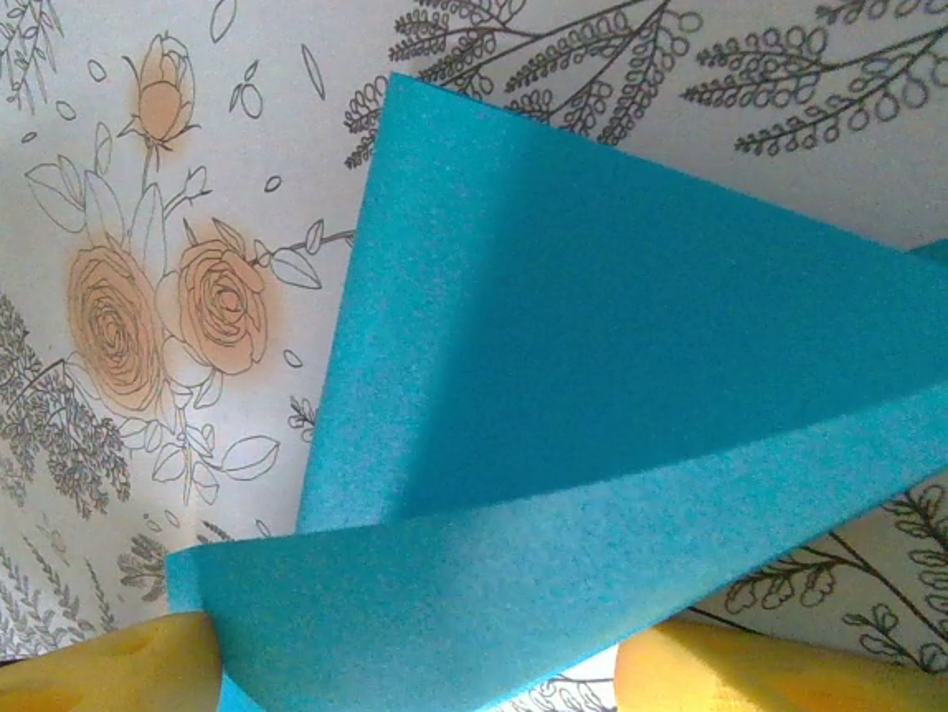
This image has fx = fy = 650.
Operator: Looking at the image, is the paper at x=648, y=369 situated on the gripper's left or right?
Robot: right
